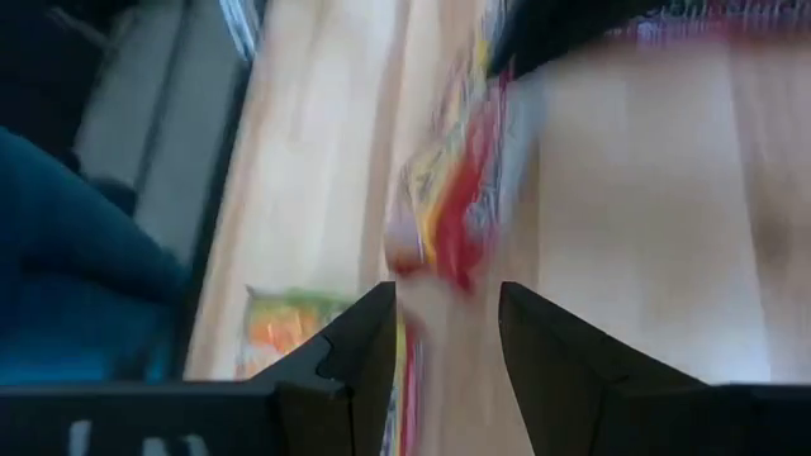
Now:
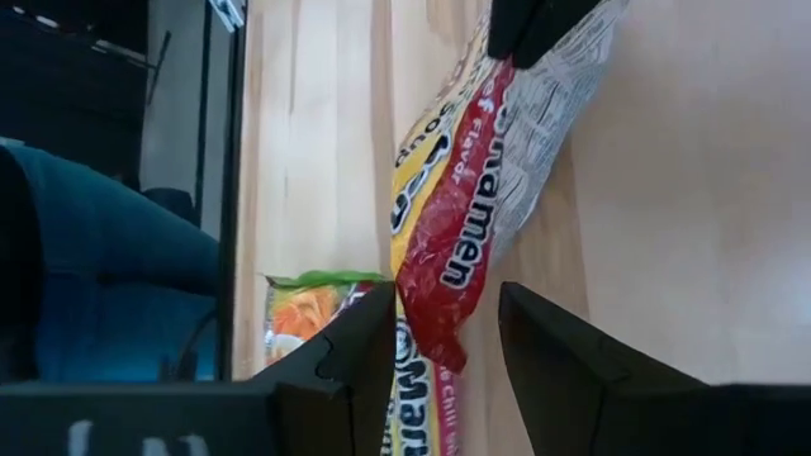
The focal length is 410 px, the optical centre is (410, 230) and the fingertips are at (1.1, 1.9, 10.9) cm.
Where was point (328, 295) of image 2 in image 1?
[309, 311]
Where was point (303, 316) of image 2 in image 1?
[282, 328]
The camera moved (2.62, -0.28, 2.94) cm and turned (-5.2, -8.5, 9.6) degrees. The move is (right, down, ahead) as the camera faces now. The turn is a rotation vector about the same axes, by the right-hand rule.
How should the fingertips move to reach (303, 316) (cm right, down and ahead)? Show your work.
Same point in image 1: (282, 328)
Lens distortion: small
Corrected for the turn = (282, 328) rotated by (5.2, 8.5, -9.6) degrees = (362, 301)
Disparity in x = 362 - 303 = 59 px
Pixels from centre = 362 - 410 = -48 px
Depth = (focal length * move right - pixels from centre * move ahead) / disparity = (410 * 2.62 - (-48) * 2.94) / 59 = (1074.2 - (-141.12)) / 59 = 1215.32 / 59 = 20.6 cm
Right of the camera = (x - centre x) * depth / focal length = (303 - 410) * 20.6 / 410 = -5.4 cm
Down from the camera = (y - centre y) * depth / focal length = (316 - 230) * 20.6 / 410 = 4.3 cm
Offset = (right, down, depth) - fingertips = (-5.4, 4.3, 20.6) - (1.1, 1.9, 10.9) = (-6.5, 2.4, 9.7) cm
If I closed now, would that point be between the fingertips? no
